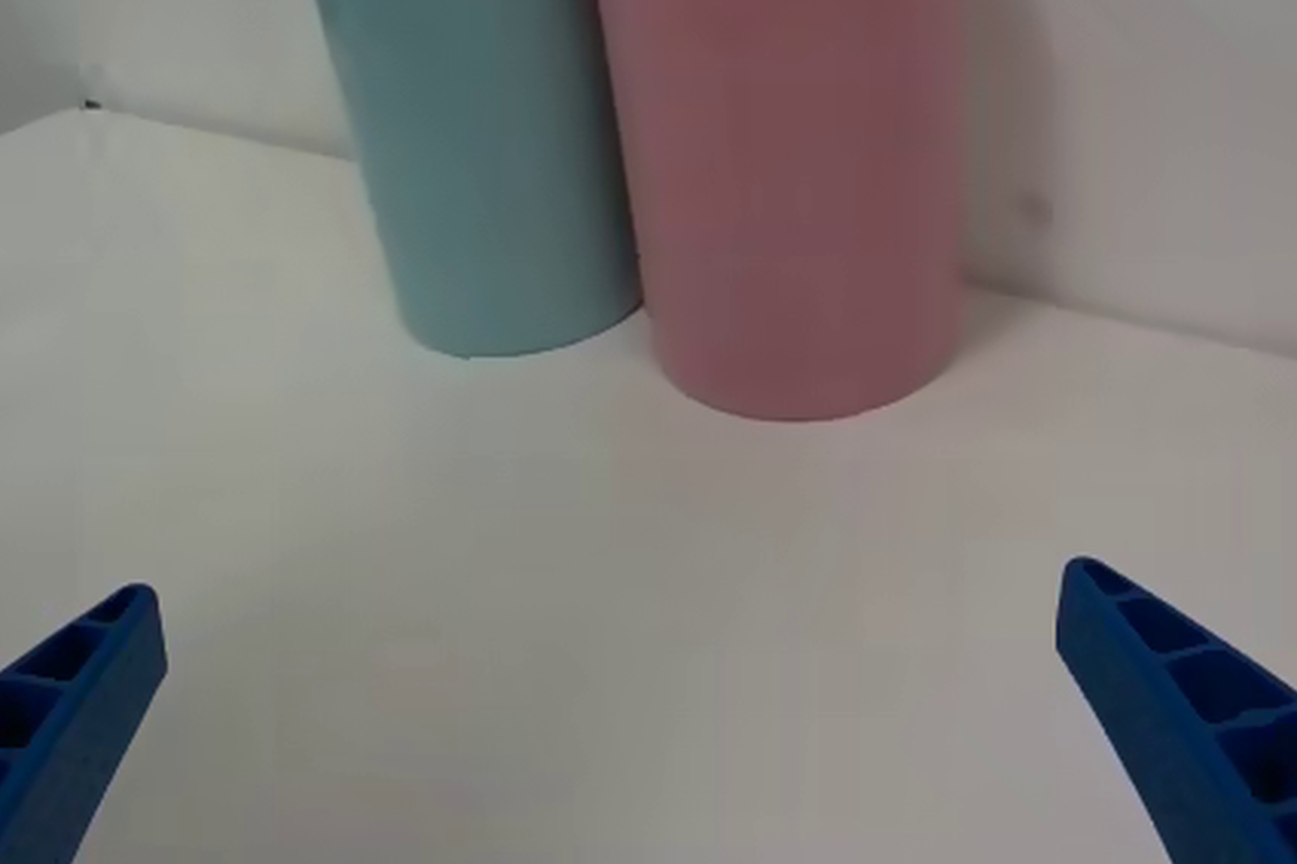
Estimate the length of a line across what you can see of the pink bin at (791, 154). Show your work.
Actual size ≈ 14.6 cm
Opposite edges: (621, 134), (959, 134)
Size in the image = 959 - 621 = 338 px
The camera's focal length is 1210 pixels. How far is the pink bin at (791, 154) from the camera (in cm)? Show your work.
Depth = focal length · actual size / size in the image = 1210 · 14.6 / 338 = 52.3 cm
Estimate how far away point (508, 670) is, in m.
0.438
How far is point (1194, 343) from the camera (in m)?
0.553
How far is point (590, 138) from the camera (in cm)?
57.9
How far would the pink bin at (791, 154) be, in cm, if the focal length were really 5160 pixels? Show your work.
Depth = focal length · actual size / size in the image = 5160 · 14.6 / 338 = 222.9 cm
